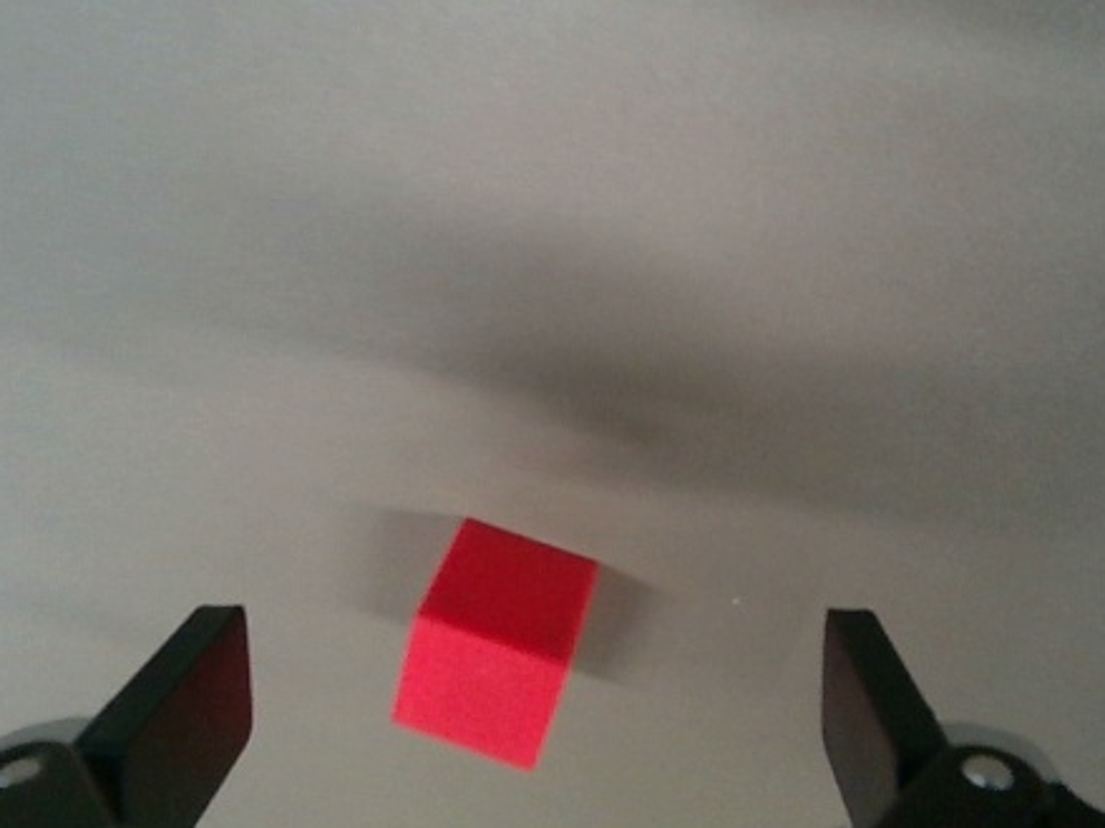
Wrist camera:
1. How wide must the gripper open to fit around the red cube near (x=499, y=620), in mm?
33 mm, roughly.
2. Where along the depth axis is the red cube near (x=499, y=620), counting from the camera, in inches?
8.1 in or so.
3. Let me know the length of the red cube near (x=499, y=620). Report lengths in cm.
Estimated 4.7 cm.
